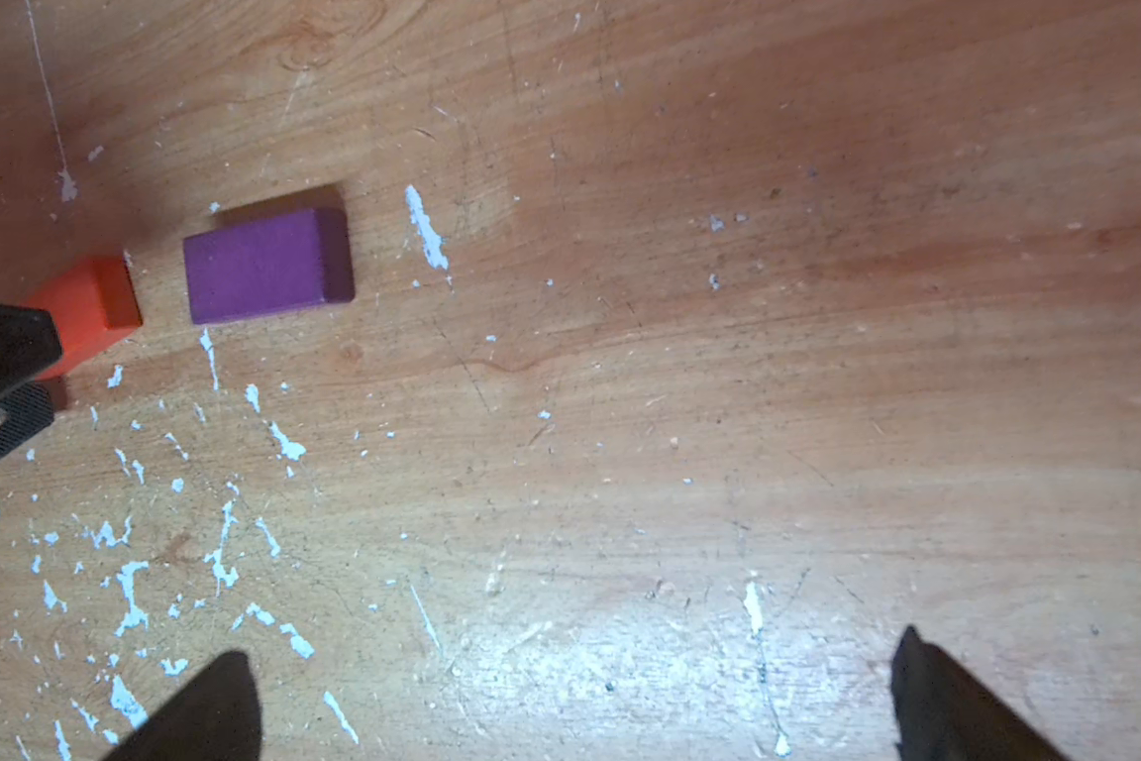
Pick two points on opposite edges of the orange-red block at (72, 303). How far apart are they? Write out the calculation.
Real size: about 3.3 cm
Opposite edges: (56, 277), (101, 351)
Apparent size = sqrt((101 - 56)^2 + (351 - 277)^2) = 87 px
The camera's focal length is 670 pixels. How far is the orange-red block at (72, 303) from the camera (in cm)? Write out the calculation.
Depth = focal length * real size / apparent size = 670 * 3.3 / 87 = 25.4 cm
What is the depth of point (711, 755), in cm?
18.1
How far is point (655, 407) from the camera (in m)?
0.185
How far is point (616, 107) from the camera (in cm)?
18.8
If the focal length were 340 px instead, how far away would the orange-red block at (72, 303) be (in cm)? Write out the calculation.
Depth = focal length * real size / apparent size = 340 * 3.3 / 87 = 12.9 cm
